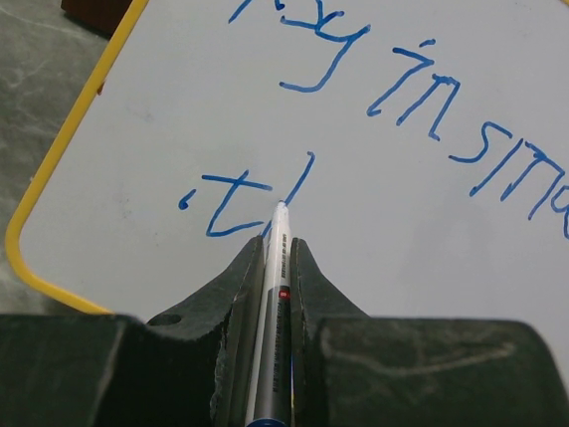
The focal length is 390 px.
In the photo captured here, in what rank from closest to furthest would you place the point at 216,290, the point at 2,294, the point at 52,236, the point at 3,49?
the point at 216,290 → the point at 52,236 → the point at 2,294 → the point at 3,49

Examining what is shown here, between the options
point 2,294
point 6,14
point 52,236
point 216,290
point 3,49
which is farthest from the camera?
point 6,14

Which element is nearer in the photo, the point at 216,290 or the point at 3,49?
the point at 216,290

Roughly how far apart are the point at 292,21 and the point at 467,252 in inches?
6.28

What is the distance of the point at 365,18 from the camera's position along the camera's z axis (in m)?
0.200

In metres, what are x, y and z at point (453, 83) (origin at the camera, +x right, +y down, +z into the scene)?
(0.093, -0.072, 0.211)

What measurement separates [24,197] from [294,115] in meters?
0.138

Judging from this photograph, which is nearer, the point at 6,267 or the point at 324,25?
the point at 324,25

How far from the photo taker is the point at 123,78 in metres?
0.187

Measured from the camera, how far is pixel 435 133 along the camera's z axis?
213mm

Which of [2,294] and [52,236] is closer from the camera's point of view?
[52,236]

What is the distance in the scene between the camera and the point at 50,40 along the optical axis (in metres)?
0.345

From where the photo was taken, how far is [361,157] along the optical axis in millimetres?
209

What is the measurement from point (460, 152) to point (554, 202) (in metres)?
0.069

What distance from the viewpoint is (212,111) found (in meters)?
0.195

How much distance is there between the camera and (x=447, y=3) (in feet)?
0.672

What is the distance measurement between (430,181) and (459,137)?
0.030 m

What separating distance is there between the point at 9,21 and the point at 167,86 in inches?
10.18

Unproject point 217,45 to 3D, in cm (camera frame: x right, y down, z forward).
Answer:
(-3.3, -8.3, 19.2)

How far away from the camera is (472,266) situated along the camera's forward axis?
0.225m

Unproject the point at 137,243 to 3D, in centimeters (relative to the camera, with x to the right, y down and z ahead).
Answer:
(-7.4, 1.5, 19.9)

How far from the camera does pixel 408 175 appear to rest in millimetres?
214
